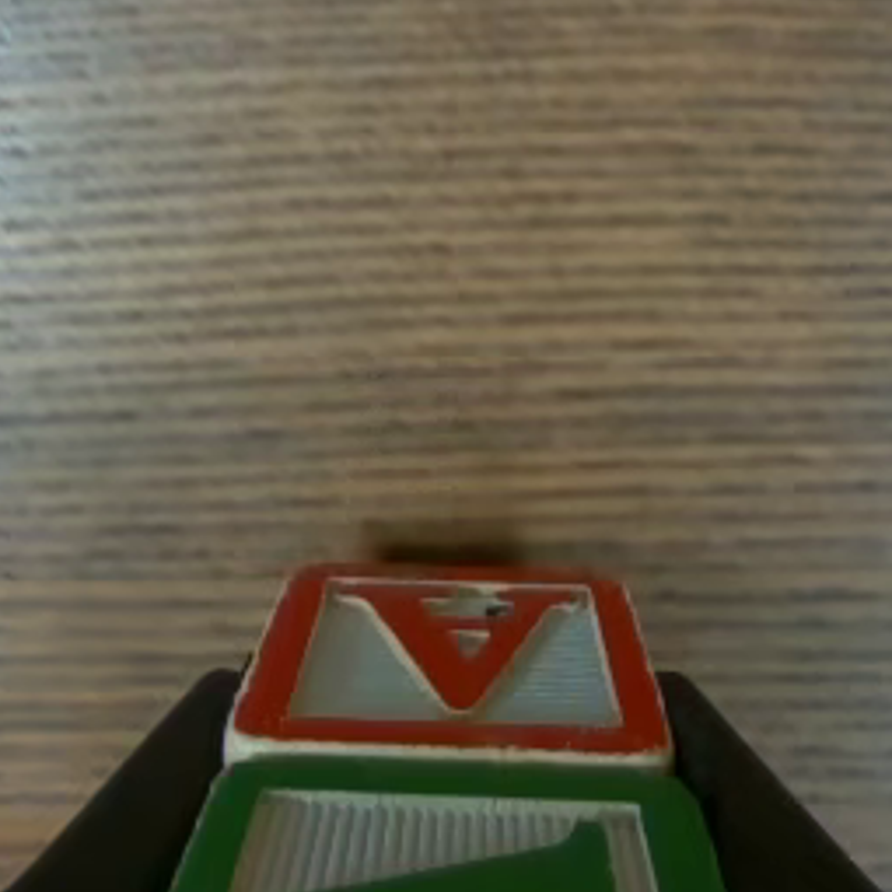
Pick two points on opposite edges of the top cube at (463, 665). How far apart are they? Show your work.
Actual span: about 2.9 cm
Edge pixels: (254, 662), (649, 668)
Span in pixels = sqrt((649 - 254)^2 + (668 - 662)^2) = 395 px
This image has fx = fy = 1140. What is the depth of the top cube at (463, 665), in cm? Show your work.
Distance from the camera = focal length * actual span / span in pixels = 1140 * 2.9 / 395 = 8.4 cm
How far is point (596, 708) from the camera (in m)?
0.080
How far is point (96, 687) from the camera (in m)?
0.117
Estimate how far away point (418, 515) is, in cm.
11.2
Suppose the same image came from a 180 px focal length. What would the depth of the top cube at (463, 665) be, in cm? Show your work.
Distance from the camera = focal length * actual span / span in pixels = 180 * 2.9 / 395 = 1.3 cm
